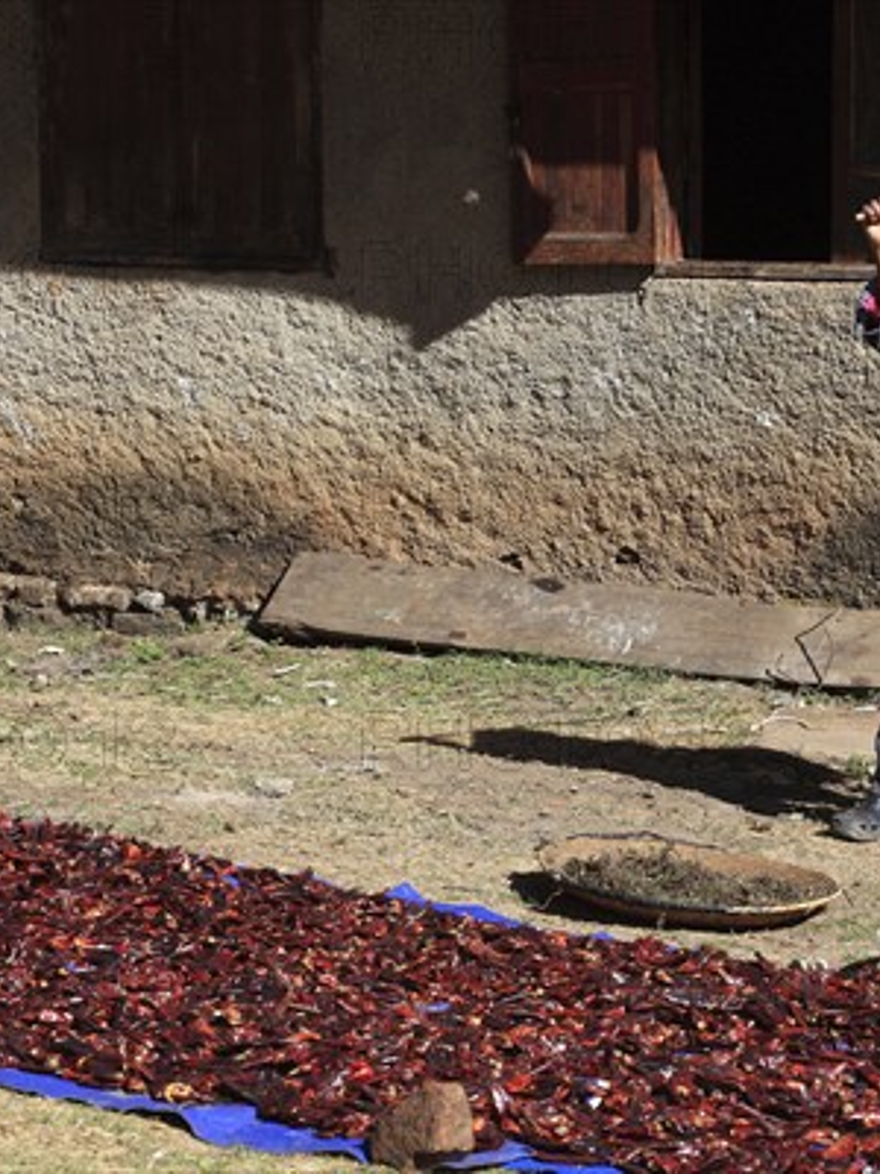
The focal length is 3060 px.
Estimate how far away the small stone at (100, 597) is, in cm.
1150.0
